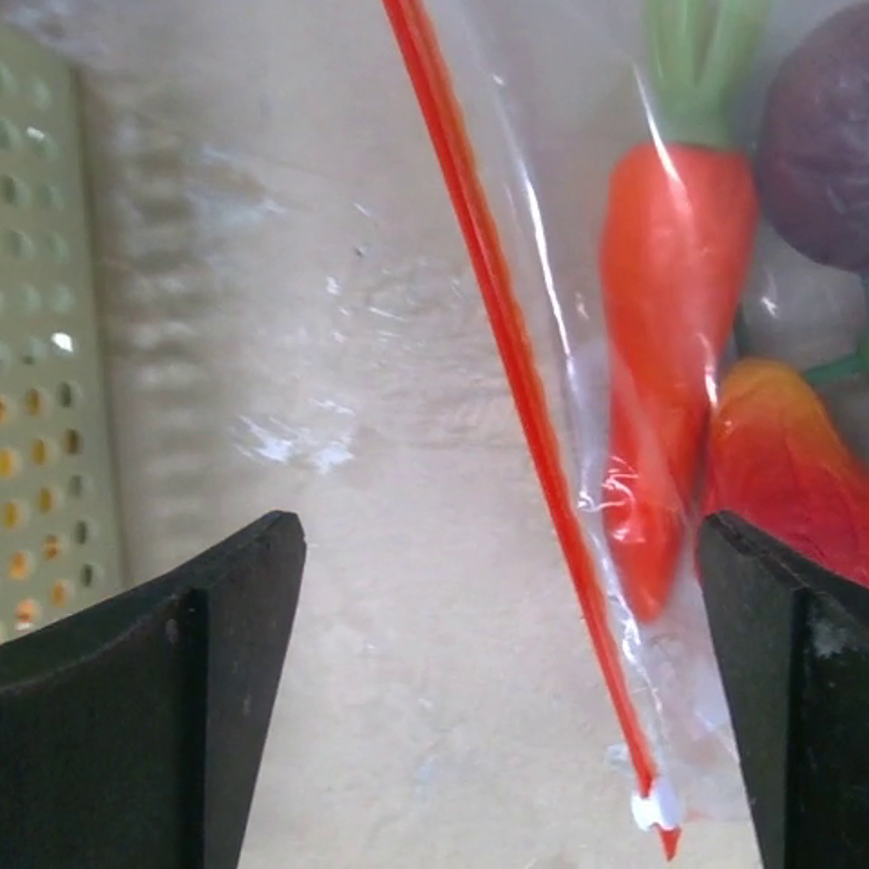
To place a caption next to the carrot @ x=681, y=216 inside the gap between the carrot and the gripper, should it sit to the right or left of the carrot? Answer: left
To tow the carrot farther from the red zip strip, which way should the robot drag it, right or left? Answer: right
